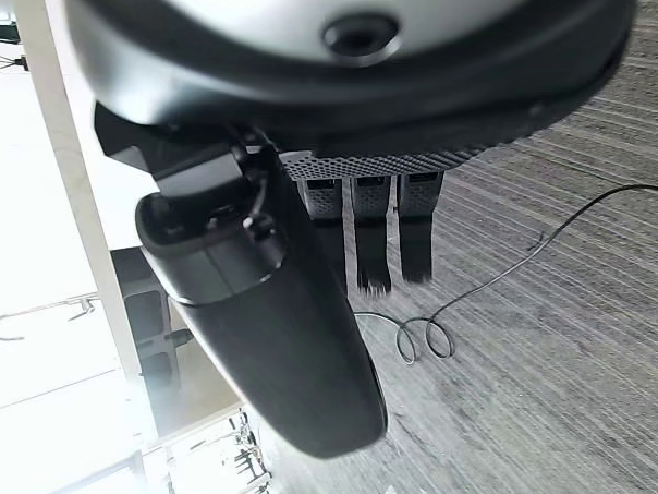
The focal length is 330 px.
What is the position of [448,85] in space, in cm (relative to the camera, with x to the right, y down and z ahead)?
(1.9, -2.6, 5.5)

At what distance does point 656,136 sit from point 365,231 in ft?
1.944

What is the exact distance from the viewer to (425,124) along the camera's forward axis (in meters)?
0.062

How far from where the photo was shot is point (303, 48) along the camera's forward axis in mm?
50

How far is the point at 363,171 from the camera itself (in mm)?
103

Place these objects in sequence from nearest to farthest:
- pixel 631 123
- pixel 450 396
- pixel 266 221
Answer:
pixel 266 221 → pixel 631 123 → pixel 450 396

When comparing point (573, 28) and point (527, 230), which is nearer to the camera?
point (573, 28)

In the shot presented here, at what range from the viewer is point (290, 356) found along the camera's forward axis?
2.87 inches

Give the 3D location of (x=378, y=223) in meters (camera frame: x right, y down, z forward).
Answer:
(0.024, -0.012, 0.158)

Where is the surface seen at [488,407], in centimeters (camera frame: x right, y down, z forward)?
(43.4, 43.6, 88.4)

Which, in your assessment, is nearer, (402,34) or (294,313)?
(402,34)

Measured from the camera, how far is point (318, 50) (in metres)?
0.050

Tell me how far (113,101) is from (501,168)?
0.782m

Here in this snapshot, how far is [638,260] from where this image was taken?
1.798ft

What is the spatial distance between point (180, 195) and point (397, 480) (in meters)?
1.716

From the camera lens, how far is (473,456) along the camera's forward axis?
97.5 cm

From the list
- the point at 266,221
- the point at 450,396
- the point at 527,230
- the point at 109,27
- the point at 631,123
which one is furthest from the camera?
the point at 450,396

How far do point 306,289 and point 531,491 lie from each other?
110.0 cm

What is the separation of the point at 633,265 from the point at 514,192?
23.6cm

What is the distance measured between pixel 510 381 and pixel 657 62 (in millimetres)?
684

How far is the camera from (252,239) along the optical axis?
0.061 meters

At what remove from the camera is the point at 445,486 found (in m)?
1.128

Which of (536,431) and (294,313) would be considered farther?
(536,431)
